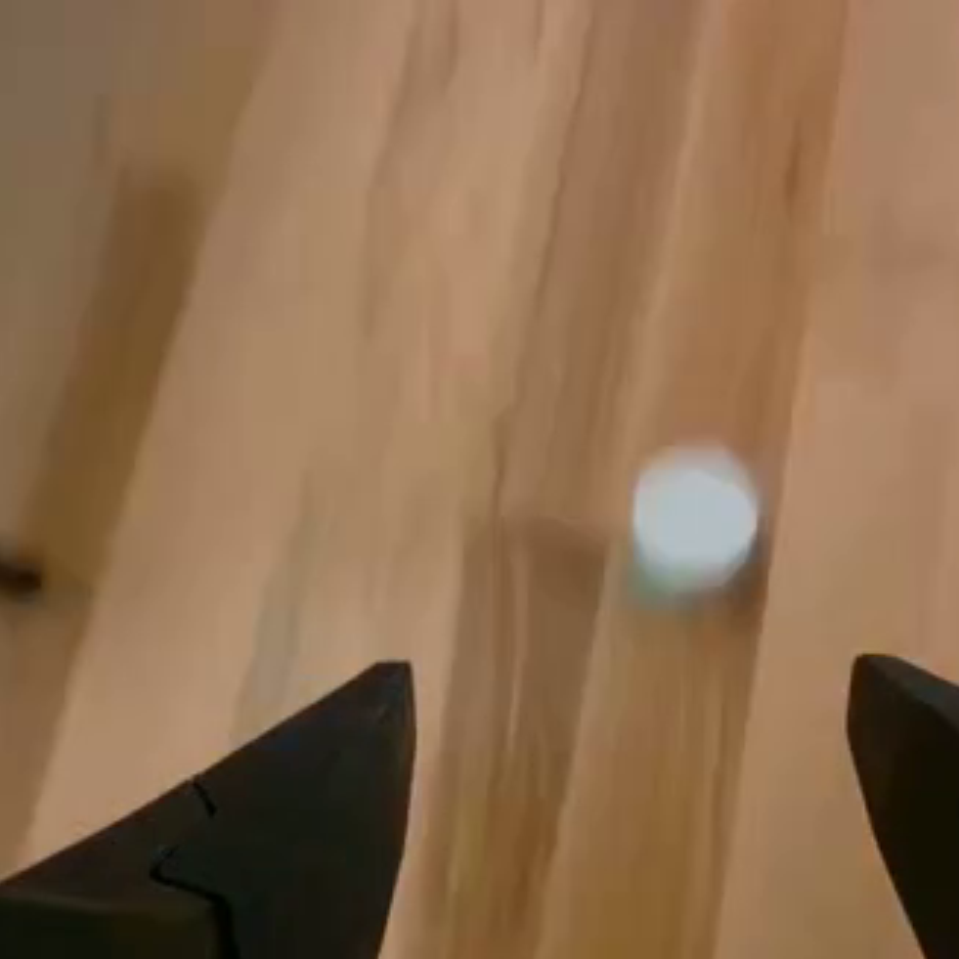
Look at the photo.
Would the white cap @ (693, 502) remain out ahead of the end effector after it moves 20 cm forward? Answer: No.
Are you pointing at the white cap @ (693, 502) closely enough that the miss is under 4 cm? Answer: Yes.
